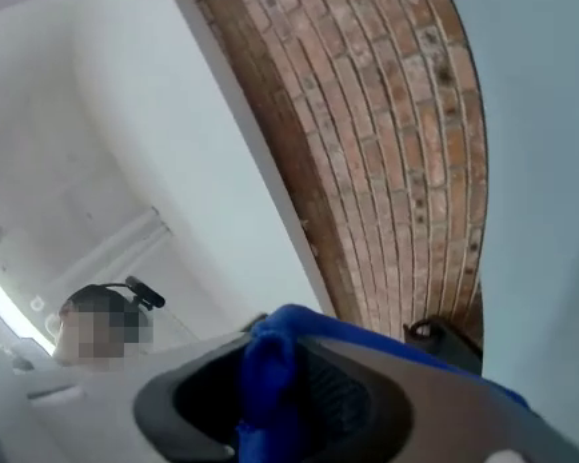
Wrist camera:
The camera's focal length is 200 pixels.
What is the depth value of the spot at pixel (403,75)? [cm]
Looks like 41.1 centimeters.

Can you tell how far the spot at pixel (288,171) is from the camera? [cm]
The spot at pixel (288,171) sits about 79.8 centimeters away.

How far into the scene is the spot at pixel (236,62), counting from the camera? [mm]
Depth: 599 millimeters.

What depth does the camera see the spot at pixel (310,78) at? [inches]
The depth is 21.1 inches.

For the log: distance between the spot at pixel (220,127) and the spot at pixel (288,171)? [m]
Straight line: 0.309 meters.

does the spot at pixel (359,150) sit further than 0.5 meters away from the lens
yes

